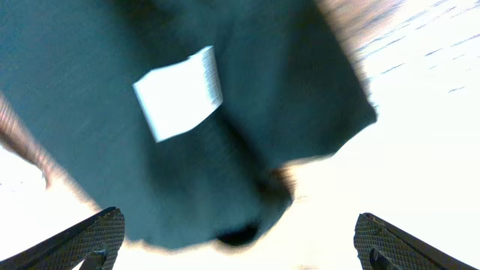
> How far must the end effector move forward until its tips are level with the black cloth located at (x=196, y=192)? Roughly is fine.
6 centimetres.
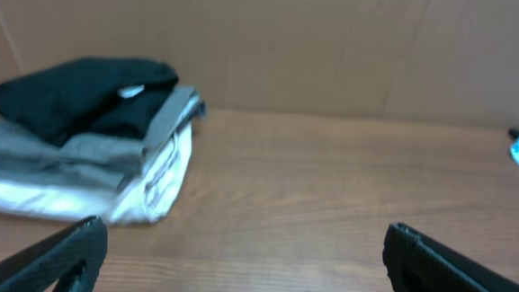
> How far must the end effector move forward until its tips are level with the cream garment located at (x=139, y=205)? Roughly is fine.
23 centimetres.
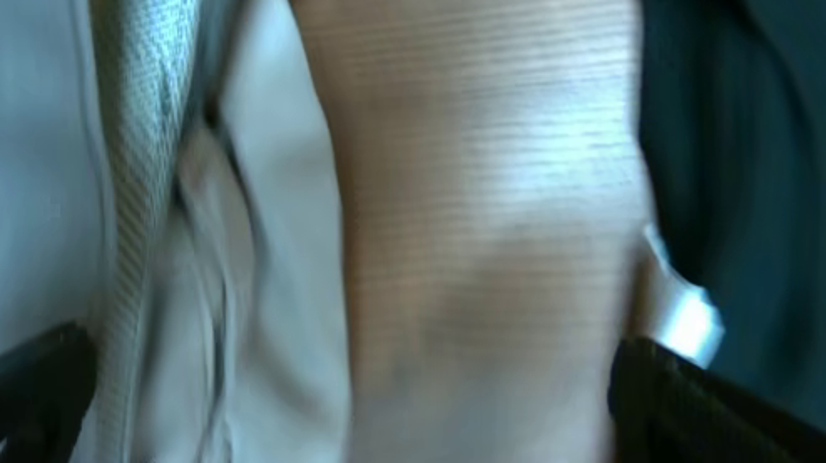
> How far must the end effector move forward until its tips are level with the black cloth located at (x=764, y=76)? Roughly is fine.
8 centimetres.
